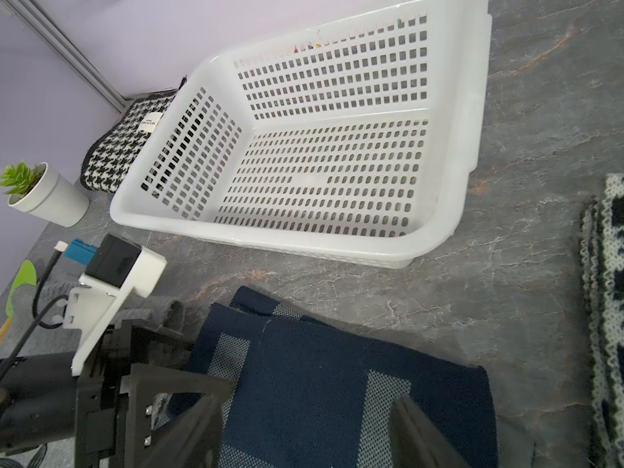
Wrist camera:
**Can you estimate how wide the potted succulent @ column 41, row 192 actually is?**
8 cm

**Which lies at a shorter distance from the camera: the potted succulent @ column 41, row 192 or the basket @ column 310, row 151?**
the basket

